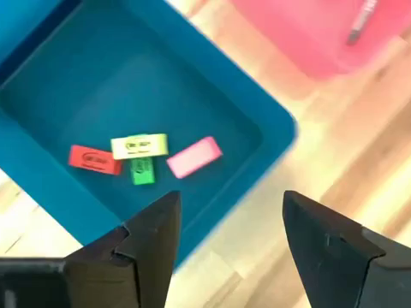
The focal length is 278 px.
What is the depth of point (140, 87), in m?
0.282
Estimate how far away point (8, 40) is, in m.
0.256
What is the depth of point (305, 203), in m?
0.092
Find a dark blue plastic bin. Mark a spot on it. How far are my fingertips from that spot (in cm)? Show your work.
Where the fingertips would meet: at (237, 204), depth ≈ 11.0 cm
Dark blue plastic bin: at (278, 128), depth ≈ 25.2 cm
Forward = object depth − fingertip depth = 25.2 − 11.0 = 14.2 cm
Right of the fingertips ≈ 5.1 cm
Down from the fingertips ≈ -4.4 cm
Straight-line distance = √(forward² + right² + down²) = √(14.2² + 5.1² + (-4.4)²) = 15.7 cm
